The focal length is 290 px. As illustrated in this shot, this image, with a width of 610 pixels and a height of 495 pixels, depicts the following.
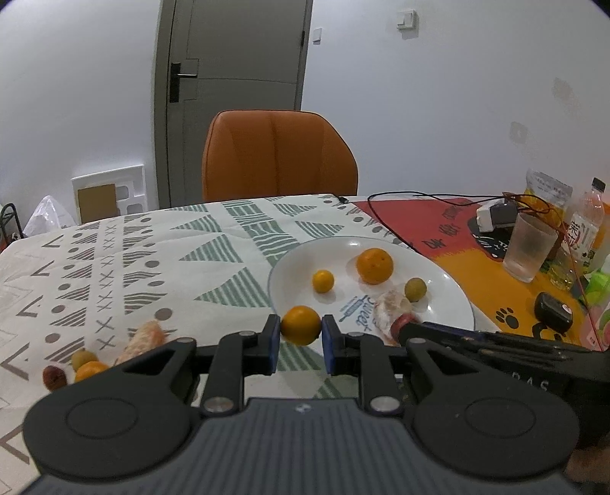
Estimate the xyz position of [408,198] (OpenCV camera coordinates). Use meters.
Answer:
(0.262, -0.138, 0.656)

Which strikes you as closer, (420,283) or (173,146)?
(420,283)

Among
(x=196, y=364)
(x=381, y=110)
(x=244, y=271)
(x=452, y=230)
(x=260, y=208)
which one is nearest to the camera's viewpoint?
(x=196, y=364)

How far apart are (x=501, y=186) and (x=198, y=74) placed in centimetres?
151.6

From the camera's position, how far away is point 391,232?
1.375 ft

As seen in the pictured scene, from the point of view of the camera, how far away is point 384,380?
0.07 m

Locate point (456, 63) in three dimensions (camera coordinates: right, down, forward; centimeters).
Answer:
(50.7, -62.8, 66.9)

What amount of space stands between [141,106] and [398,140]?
1.31 m

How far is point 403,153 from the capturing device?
100.5 cm

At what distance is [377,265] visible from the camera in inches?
12.05

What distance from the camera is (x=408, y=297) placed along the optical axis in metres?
0.30

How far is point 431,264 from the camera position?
1.027 feet

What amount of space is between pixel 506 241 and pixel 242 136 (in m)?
0.70

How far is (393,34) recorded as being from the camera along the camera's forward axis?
85.4 centimetres

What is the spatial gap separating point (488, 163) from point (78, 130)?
1.86 meters

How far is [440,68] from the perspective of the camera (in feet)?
2.41

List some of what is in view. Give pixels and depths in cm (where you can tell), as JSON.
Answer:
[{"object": "small yellow-orange fruit", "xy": [323, 281], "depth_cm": 29.2}, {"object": "black cable", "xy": [435, 195]}, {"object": "charger", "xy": [496, 217], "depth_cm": 51.1}, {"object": "small orange fruit", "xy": [301, 324], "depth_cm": 13.5}, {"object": "green fruit", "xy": [414, 288], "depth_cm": 29.2}, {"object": "orange chair", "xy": [278, 156], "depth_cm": 78.1}]

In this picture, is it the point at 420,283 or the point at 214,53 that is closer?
the point at 420,283
